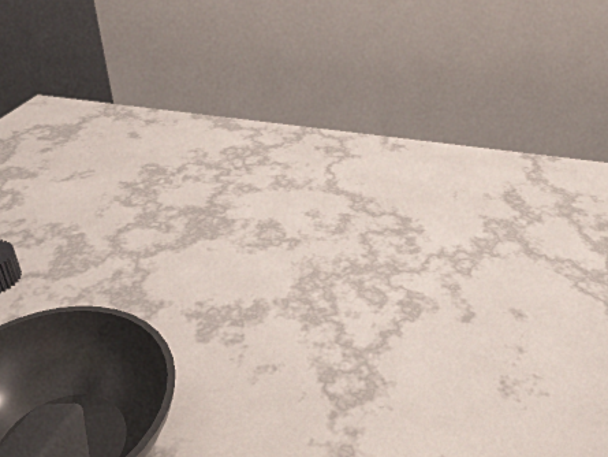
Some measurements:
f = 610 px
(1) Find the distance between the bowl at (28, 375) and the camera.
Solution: about 27.4 cm
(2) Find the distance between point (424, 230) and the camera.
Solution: about 37.9 cm
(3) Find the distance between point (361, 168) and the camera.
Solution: about 44.0 cm
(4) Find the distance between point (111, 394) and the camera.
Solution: about 27.4 cm
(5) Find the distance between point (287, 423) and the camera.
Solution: about 26.7 cm
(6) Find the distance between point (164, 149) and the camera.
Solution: about 46.4 cm
